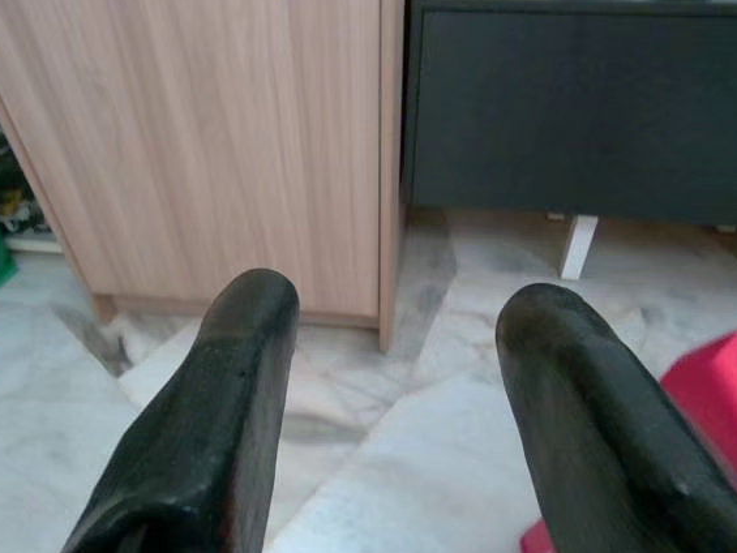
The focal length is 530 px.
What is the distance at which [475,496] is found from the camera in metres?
0.76

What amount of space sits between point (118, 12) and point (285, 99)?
223mm

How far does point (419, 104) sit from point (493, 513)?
2.047 feet

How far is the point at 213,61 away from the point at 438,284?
64.9cm

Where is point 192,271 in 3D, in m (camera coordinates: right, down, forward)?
(-0.306, -0.007, 0.907)

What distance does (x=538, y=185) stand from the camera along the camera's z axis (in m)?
0.91

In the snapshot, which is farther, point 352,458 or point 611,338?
point 352,458

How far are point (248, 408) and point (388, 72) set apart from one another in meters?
0.65

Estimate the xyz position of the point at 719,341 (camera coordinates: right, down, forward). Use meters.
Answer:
(0.269, 0.050, 0.406)

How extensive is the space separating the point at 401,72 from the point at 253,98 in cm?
22.9

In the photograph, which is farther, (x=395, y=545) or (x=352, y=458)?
(x=352, y=458)

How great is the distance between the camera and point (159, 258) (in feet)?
2.95

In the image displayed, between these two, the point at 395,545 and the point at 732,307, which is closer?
the point at 395,545

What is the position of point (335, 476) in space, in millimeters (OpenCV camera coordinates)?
(-50, 302, 787)

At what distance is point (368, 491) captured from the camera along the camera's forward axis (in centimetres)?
76.9

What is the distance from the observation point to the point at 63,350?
0.98 meters

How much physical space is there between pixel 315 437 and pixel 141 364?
360 millimetres

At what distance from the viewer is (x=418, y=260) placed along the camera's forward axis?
119.9cm

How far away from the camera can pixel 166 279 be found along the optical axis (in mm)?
929

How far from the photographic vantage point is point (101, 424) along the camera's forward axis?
85.2 cm

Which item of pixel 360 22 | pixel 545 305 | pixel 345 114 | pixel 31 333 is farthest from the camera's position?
pixel 31 333

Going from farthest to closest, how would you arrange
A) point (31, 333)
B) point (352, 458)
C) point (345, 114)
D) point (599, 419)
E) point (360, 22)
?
point (31, 333) > point (352, 458) > point (345, 114) > point (360, 22) > point (599, 419)

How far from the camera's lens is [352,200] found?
0.78 m
